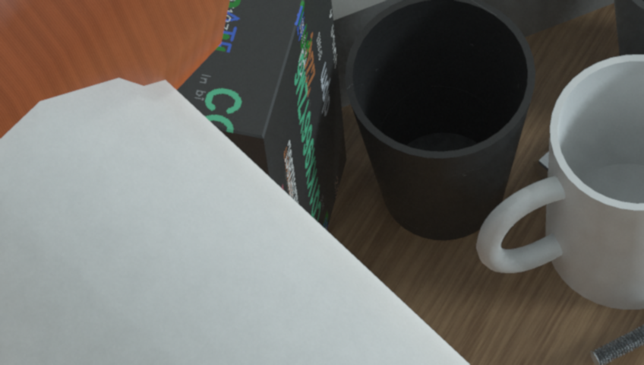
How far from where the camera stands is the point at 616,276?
1126 millimetres

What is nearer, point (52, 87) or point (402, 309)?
point (52, 87)

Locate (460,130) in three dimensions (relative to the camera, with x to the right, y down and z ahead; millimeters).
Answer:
(61, -23, 1189)

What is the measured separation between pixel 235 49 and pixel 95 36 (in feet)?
1.703

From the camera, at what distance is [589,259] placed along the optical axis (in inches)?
44.20

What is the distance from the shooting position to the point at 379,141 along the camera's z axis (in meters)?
1.090

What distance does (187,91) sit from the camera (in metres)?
0.999

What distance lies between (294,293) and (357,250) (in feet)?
2.215

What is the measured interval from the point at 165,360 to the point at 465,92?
2.264ft

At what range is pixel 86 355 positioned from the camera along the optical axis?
0.483m

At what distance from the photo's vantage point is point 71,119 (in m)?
0.486

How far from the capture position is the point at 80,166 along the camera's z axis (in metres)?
0.484

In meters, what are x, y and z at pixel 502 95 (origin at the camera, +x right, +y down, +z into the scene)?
(0.076, -0.037, 1.145)

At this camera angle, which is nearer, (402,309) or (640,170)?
(402,309)

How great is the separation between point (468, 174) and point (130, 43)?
61.4 cm

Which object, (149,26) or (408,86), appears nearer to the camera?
(149,26)

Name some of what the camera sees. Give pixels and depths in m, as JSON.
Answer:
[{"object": "cup", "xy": [440, 105], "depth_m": 1.176}]

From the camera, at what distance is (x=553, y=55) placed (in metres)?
1.212
